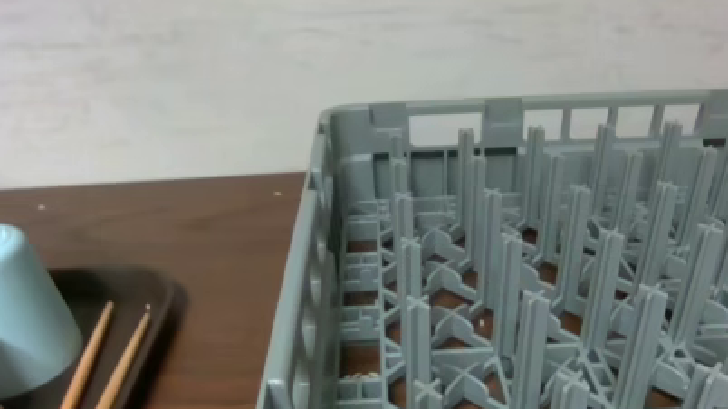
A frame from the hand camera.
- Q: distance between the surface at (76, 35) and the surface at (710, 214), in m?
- It comes to 0.566 m.
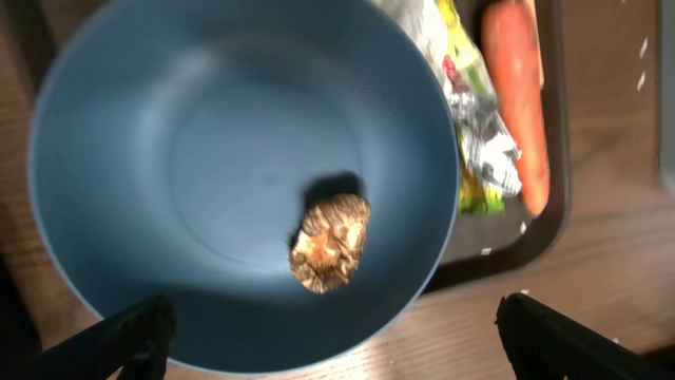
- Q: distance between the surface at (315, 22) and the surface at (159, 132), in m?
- It comes to 0.106 m.
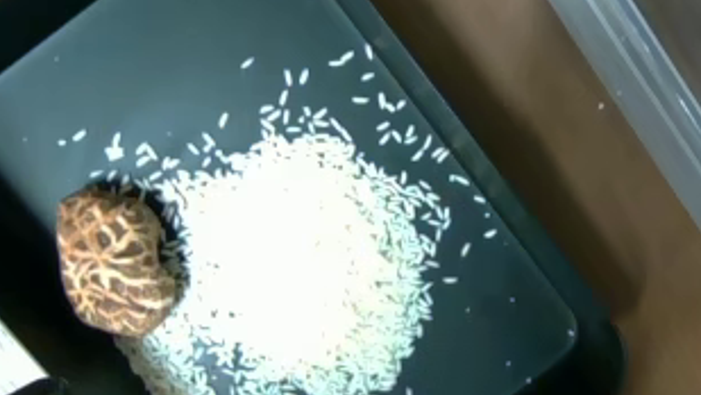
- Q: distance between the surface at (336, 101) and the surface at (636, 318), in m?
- It comes to 0.169 m.
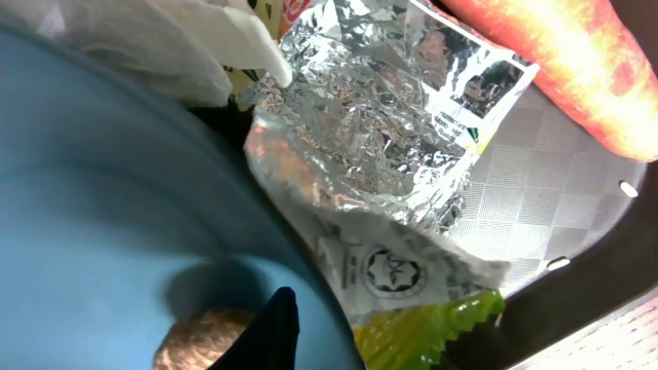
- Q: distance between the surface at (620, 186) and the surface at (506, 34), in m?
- It comes to 0.070 m.
